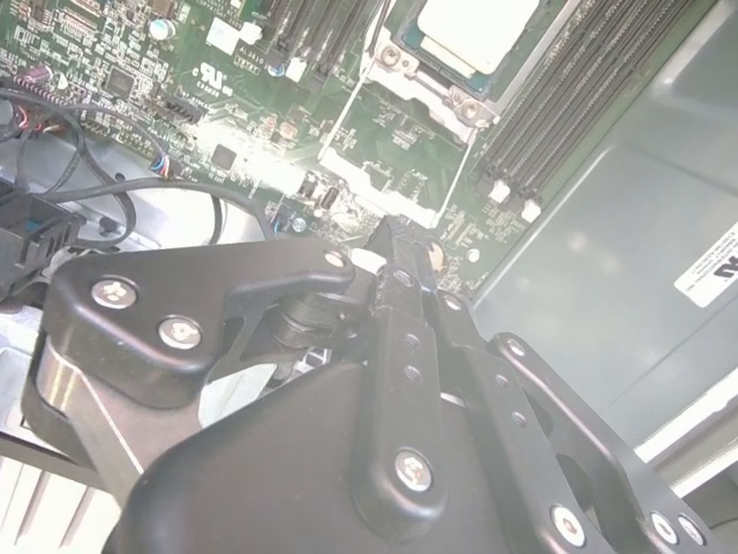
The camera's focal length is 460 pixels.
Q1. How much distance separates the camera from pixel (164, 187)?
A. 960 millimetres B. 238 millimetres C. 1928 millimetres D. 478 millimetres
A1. B. 238 millimetres

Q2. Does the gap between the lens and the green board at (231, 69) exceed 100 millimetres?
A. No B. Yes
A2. B. Yes

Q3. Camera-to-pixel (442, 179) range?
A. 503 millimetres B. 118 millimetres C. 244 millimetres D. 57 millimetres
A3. C. 244 millimetres

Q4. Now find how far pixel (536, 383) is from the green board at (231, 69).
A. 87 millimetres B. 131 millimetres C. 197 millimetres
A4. C. 197 millimetres

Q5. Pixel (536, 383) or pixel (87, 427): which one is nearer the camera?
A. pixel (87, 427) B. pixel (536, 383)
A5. A. pixel (87, 427)

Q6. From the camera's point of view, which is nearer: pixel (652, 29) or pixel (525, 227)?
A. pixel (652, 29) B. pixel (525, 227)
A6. A. pixel (652, 29)

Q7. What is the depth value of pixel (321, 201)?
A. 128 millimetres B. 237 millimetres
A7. B. 237 millimetres

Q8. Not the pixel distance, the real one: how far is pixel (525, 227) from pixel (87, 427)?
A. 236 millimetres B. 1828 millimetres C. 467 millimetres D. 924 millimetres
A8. A. 236 millimetres

